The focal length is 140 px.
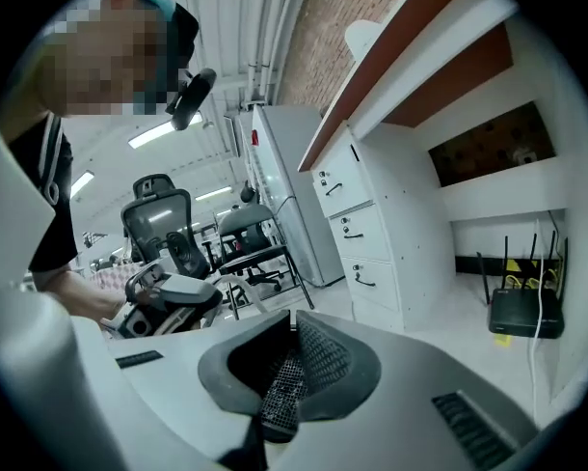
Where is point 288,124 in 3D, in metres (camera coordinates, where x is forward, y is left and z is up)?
(0.972, 0.040, 0.861)

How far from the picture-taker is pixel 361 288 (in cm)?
56.4

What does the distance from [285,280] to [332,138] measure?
1281mm

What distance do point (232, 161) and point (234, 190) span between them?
2.580ft

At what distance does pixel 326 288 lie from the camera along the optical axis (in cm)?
99.0

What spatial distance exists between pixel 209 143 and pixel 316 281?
347.9 centimetres

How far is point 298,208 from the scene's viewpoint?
3.157 feet

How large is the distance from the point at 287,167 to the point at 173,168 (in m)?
3.606

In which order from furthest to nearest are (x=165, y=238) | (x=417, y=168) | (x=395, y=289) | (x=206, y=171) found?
1. (x=206, y=171)
2. (x=165, y=238)
3. (x=417, y=168)
4. (x=395, y=289)

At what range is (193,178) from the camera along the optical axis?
3.258m

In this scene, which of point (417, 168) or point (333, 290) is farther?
point (333, 290)

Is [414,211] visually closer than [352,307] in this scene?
Yes

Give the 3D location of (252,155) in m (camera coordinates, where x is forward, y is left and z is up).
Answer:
(1.459, 0.458, 0.875)

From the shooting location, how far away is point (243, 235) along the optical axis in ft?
4.257

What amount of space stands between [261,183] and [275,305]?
116.4 centimetres

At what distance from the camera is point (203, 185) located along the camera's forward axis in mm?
3612

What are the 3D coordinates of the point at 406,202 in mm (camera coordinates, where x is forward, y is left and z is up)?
(393, -357, 108)

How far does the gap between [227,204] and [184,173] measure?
1.384 meters

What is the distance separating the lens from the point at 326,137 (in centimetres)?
43.6

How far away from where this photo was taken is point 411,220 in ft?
1.291

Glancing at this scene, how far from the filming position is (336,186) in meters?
0.476

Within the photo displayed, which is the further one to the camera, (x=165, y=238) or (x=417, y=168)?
(x=165, y=238)

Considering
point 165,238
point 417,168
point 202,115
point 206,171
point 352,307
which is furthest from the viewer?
point 206,171
